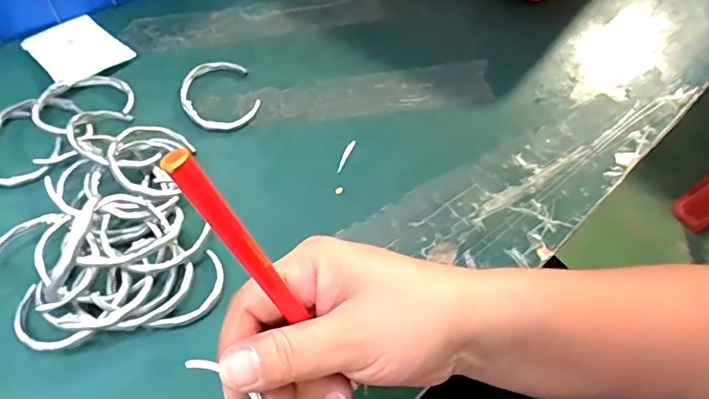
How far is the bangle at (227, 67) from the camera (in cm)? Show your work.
Opposite edges: (180, 100), (261, 100)
True size ≈ 6.2 cm
Apparent size = 261 − 180 = 81 px
Focal length ≈ 520 px
Distance from the camera = focal length × true size ÷ apparent size = 520 × 6.2 ÷ 81 = 39.8 cm
